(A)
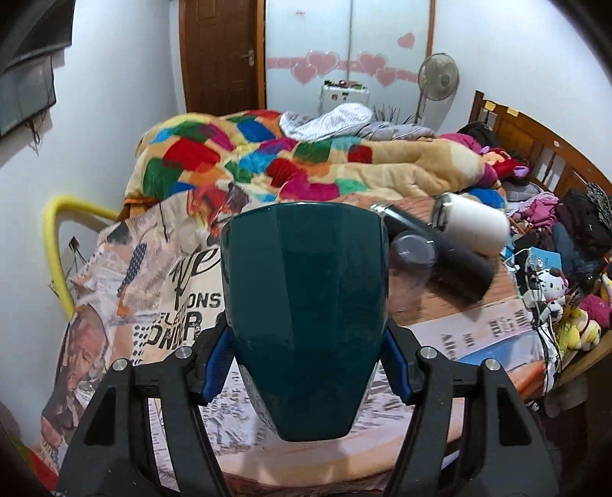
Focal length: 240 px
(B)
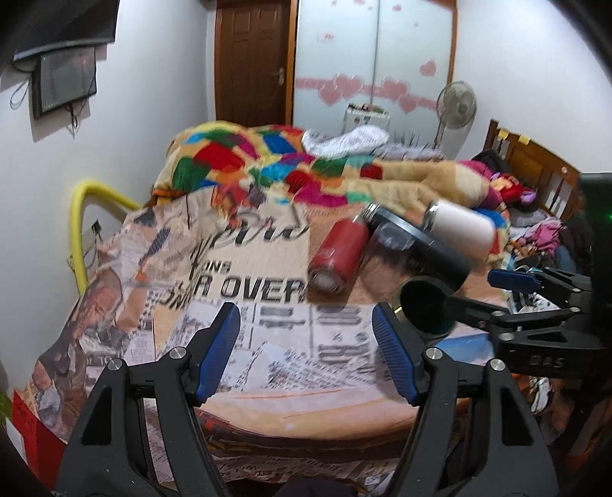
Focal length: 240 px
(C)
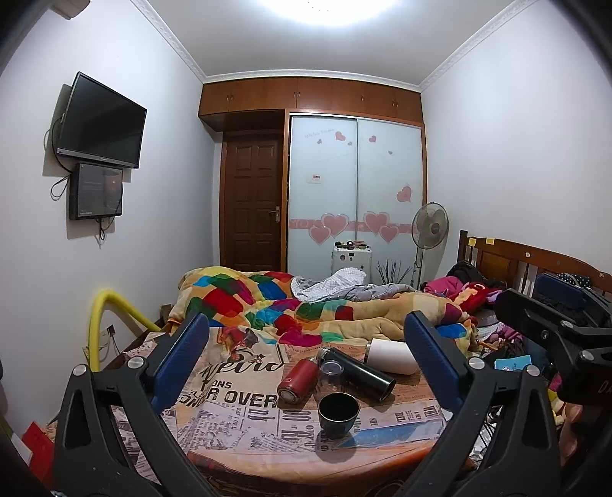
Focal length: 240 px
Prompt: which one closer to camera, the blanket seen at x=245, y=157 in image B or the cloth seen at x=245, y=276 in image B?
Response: The cloth

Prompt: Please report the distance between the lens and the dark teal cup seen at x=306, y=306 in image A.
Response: 7.2 centimeters

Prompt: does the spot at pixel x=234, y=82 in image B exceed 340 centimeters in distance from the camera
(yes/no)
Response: No

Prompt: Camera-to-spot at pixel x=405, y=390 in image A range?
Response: 6.0 centimeters

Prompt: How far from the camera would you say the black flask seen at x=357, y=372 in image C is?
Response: 47.1 centimeters

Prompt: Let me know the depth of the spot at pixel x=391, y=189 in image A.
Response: 63.8 centimeters

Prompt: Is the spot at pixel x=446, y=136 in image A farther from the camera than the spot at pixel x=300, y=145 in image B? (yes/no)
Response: Yes

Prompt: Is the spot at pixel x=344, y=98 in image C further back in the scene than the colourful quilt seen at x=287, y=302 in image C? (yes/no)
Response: Yes

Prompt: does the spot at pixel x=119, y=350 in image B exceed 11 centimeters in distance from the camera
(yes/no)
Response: Yes

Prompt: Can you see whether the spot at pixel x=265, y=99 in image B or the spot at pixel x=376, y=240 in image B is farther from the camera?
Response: The spot at pixel x=265, y=99 in image B

